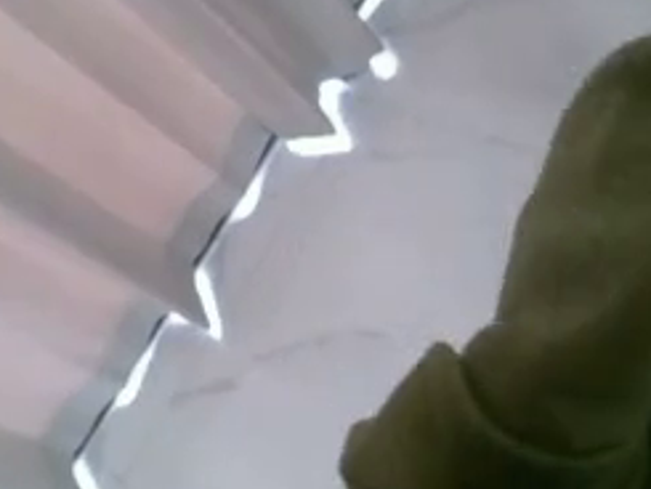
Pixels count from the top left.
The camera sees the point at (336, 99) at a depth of 1.6 metres.
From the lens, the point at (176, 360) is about 1.5 metres away.
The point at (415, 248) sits 1.4 metres from the camera.
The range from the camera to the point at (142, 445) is 1.5 metres.
